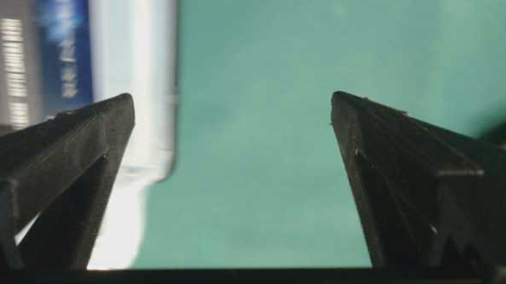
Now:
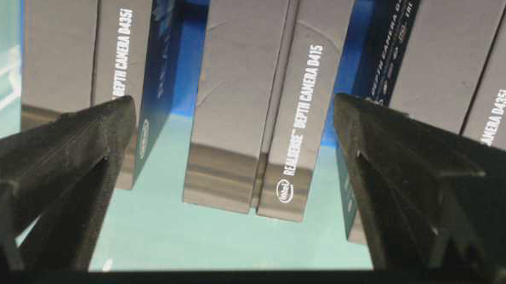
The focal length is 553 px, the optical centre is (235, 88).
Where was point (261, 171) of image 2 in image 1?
out of view
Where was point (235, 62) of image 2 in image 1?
out of view
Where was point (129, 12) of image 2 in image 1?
out of view
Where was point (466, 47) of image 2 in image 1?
out of view
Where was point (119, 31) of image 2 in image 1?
out of view
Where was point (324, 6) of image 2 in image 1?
out of view
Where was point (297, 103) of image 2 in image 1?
out of view
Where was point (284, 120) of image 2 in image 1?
out of view
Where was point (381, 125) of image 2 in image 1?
on the gripper
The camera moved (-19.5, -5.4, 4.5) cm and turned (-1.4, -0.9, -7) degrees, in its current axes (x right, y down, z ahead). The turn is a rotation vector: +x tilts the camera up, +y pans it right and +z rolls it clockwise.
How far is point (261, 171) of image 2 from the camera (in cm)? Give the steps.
Match in image 1: out of view, so can't triangulate
Depth ~ 22.9 cm
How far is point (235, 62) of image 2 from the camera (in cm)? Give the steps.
Match in image 1: out of view, so can't triangulate
Depth ~ 21.3 cm
